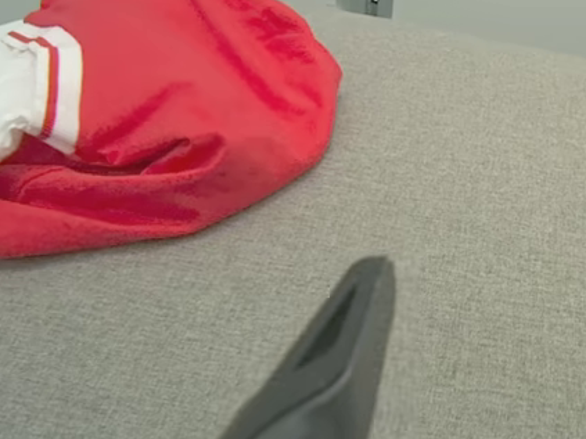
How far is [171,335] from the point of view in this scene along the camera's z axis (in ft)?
0.824

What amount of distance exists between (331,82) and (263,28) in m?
0.054

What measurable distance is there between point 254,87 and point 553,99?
0.169 m

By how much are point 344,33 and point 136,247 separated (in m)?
0.229

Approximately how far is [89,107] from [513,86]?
0.740 ft

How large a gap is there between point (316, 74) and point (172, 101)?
0.249 feet

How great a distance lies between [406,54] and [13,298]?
0.851 ft

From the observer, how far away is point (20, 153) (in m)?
0.297

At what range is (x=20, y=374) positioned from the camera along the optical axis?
0.248 metres

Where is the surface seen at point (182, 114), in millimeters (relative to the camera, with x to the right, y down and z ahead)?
(-40, -40, 286)

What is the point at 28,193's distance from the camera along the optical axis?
28.9cm

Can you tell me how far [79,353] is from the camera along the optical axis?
25.0 cm

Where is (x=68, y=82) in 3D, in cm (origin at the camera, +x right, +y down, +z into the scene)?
(-8.3, -5.3, 30.1)

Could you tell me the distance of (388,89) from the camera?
1.244 ft

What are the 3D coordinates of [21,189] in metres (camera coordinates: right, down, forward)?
(-0.097, -0.011, 0.291)

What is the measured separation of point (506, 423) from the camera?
0.693 ft

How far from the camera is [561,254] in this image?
0.863 ft

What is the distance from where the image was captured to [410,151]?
0.323 metres
